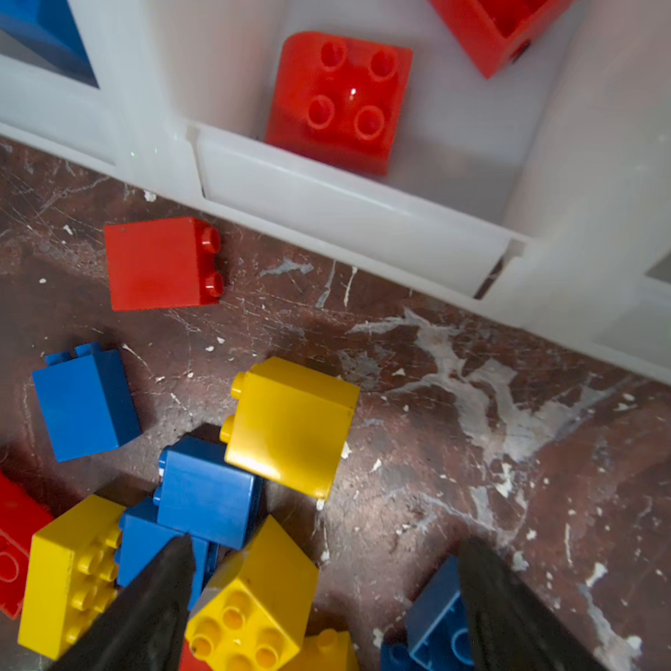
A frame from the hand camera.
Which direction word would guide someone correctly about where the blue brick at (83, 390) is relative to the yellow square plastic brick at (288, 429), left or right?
Left.
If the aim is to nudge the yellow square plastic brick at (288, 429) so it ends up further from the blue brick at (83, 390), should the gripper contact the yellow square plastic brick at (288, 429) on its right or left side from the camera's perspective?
Left.
